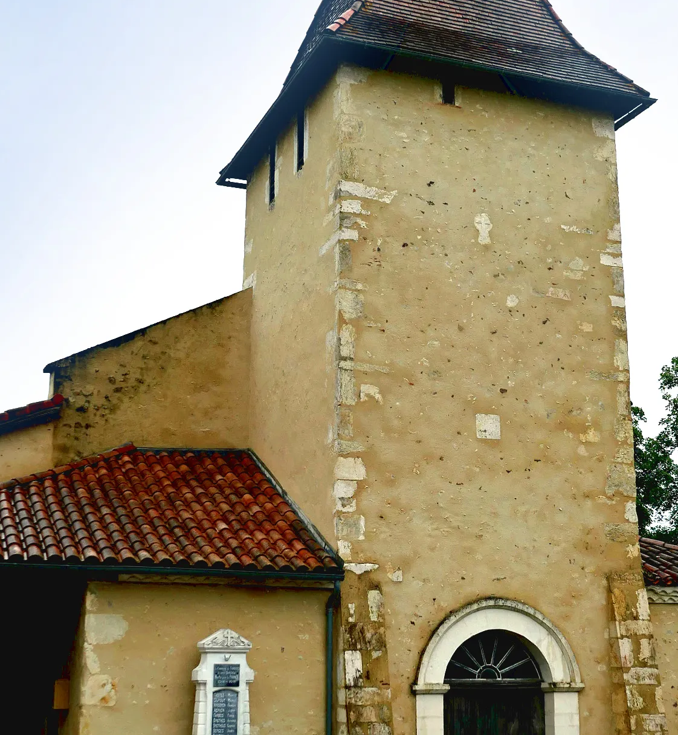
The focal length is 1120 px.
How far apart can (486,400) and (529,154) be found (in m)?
3.36

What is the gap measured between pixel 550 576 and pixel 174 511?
4360 millimetres

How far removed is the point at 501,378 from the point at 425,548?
226 cm

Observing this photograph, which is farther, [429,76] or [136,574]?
[429,76]

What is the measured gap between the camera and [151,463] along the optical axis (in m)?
14.6

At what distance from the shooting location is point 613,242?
1434 cm

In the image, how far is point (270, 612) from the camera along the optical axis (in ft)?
40.0

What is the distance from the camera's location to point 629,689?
41.5 ft

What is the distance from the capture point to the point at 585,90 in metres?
14.4

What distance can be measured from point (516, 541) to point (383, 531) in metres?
1.62

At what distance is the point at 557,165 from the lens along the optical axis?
47.0ft

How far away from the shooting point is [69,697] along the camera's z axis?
12.2 metres

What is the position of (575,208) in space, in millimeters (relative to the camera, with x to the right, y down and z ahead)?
(3055, -2045, 14287)

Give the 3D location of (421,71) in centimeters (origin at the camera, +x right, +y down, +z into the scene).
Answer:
(104, -373, 1393)

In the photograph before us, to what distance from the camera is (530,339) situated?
44.7 feet

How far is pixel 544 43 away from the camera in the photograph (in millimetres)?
14983

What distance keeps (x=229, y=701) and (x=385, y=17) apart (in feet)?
27.3

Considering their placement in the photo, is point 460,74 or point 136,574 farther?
point 460,74

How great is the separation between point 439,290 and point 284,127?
398cm

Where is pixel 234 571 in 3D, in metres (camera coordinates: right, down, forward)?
(-1.08, 2.10, 11.91)
